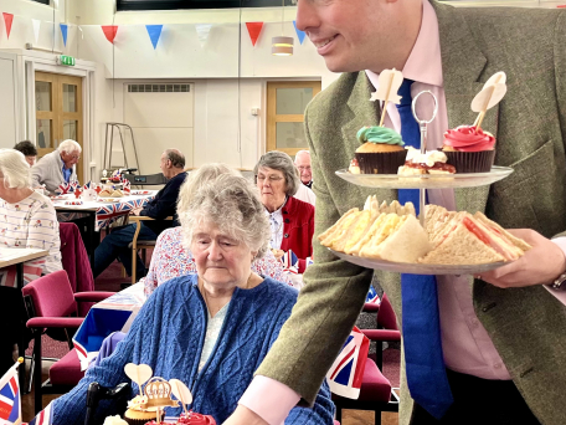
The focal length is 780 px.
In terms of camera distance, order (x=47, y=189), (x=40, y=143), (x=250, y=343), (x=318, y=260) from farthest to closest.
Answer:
1. (x=40, y=143)
2. (x=47, y=189)
3. (x=250, y=343)
4. (x=318, y=260)

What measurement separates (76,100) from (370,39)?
11.4 m

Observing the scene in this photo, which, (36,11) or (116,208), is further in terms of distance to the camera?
(36,11)

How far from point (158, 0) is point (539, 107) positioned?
1148 centimetres

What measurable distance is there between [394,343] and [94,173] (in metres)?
9.72

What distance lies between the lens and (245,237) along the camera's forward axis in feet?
8.00

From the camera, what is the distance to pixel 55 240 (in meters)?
5.07

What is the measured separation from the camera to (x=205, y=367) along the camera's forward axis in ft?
7.19

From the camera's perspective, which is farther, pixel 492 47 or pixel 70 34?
pixel 70 34

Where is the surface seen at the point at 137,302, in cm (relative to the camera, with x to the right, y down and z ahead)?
(-62, 38, 332)

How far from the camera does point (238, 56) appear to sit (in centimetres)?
1162

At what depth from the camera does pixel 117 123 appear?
12.3m

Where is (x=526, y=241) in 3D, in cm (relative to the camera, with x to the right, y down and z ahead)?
(29, 3, 93)

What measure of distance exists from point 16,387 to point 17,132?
30.5 feet

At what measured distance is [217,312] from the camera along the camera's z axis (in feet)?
7.74

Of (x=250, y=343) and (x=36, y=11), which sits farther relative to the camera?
(x=36, y=11)

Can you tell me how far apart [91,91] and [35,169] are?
133 inches

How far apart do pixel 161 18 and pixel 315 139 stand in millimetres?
11116

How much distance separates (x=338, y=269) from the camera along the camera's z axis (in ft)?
4.61

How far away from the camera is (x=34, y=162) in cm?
908

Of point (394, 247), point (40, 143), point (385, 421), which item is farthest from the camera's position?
point (40, 143)

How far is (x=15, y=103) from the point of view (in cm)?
987

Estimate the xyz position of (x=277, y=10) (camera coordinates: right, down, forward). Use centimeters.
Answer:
(-9, -296, 1157)
